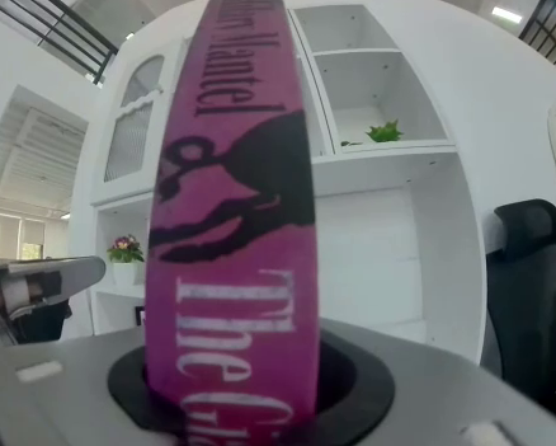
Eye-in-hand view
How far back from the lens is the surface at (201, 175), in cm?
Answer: 6.0
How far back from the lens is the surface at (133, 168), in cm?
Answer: 42.7
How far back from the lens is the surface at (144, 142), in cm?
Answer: 43.4
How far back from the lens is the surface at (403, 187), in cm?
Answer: 56.7
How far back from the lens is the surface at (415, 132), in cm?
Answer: 44.7
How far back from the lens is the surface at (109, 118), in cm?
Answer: 47.8
